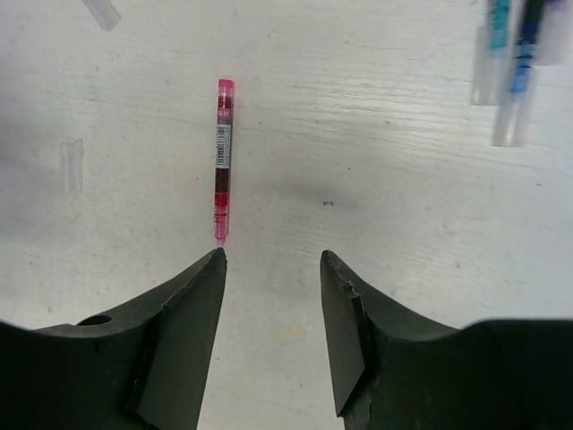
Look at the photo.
Relative to the camera, pixel (539,74) sits at a depth of twenty centimetres.
The depth of pixel (217,301) is fourteen centimetres.
The distance separating pixel (312,55) and pixel (429,282) is roughly seventeen centimetres.
